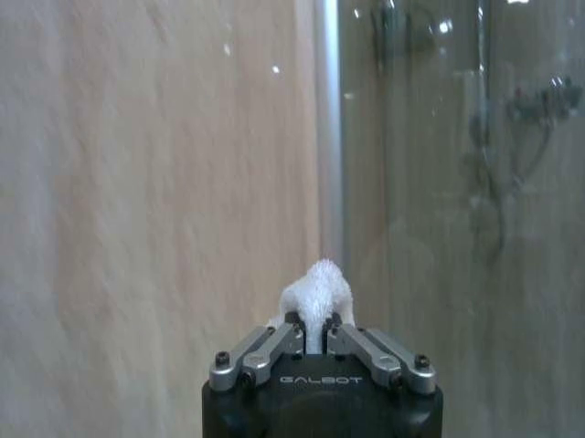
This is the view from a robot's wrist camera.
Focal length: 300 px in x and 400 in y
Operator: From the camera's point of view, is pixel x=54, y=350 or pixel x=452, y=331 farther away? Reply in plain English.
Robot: Pixel x=452, y=331 is the farther one.
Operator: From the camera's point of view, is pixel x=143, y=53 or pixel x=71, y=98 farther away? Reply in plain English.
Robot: Pixel x=143, y=53 is the farther one.
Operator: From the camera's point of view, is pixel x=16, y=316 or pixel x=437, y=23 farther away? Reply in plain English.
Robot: Pixel x=437, y=23 is the farther one.
